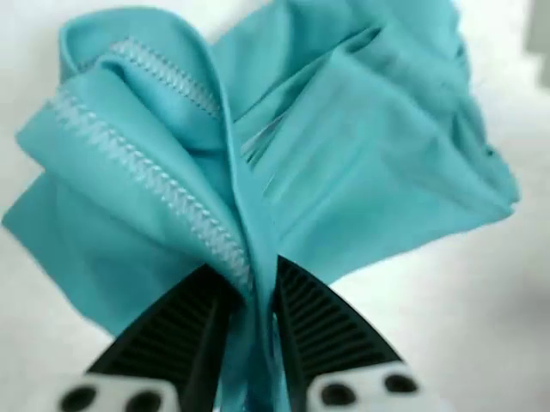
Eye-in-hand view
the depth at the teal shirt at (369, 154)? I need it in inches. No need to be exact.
approximately 6 in

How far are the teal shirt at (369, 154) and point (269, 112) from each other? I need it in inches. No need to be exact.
approximately 2 in

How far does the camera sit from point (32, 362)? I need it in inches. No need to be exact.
approximately 9 in

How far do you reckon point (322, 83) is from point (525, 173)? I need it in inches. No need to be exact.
approximately 4 in

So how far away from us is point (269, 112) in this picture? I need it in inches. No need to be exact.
approximately 6 in

